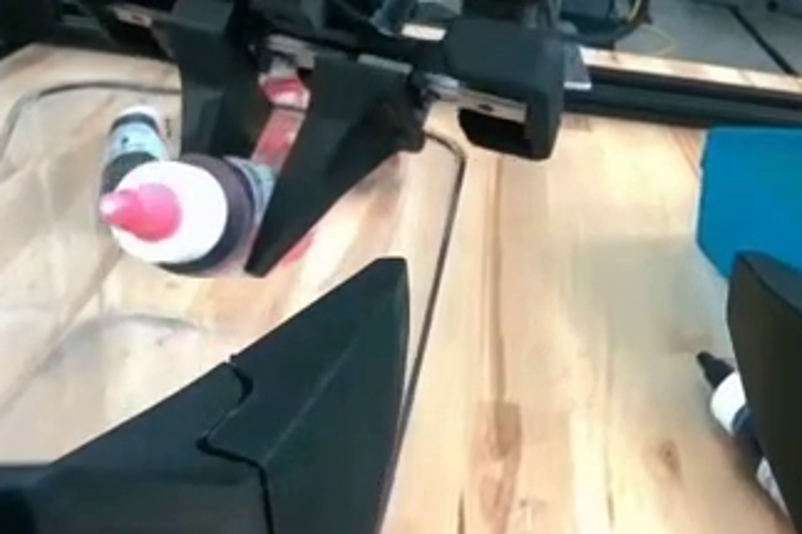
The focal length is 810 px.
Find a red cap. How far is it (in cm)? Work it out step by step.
Pixel: (137, 207)
Endpoints: (100, 213), (182, 213)
Size in the image = 182 - 100 = 82 px
True size ~ 1.9 cm
Depth = focal length * true size / size in the image = 810 * 1.9 / 82 = 18.8 cm
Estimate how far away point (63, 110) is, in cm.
53.5
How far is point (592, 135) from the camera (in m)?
0.626
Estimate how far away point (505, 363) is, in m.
0.364
